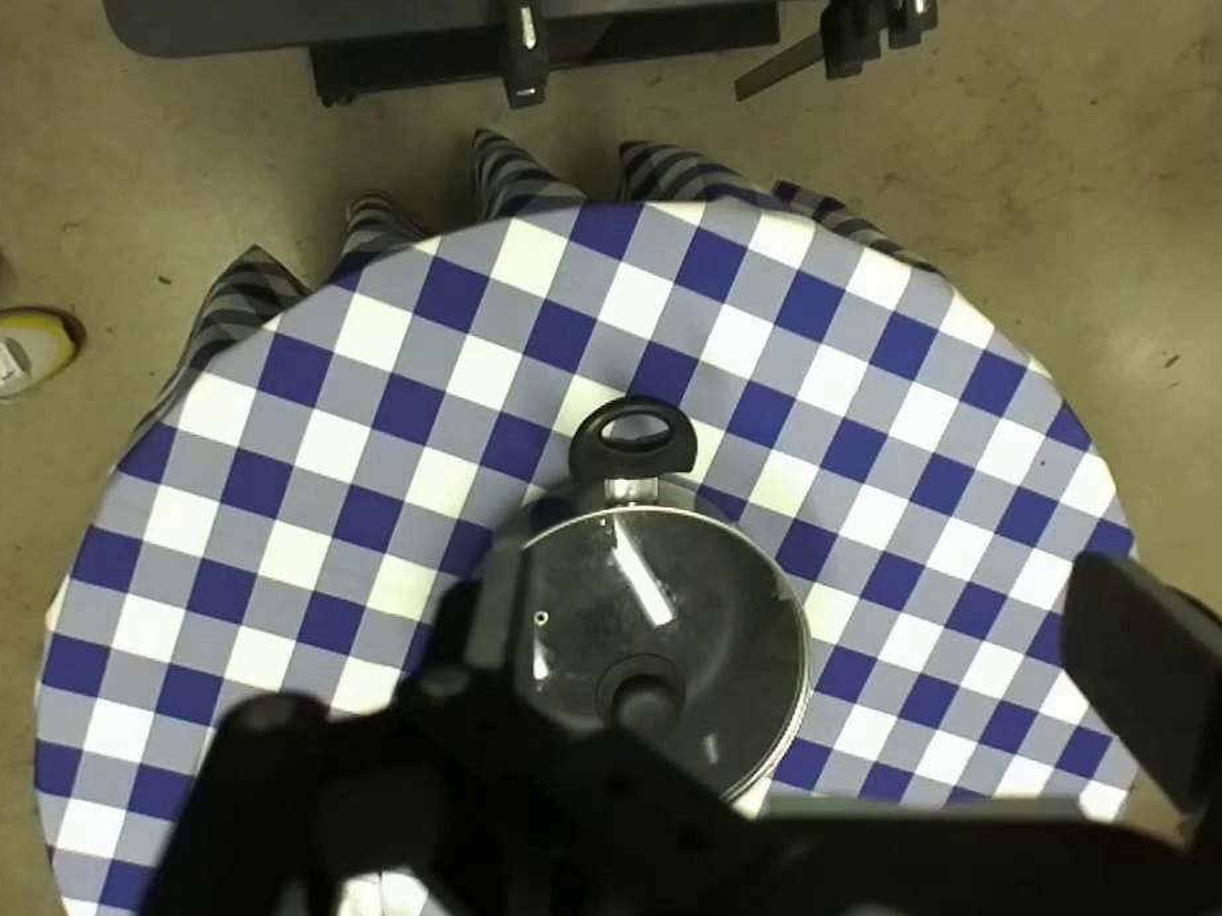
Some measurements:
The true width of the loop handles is 53 mm.
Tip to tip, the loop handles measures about 78 mm.
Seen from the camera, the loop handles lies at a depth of 602 mm.
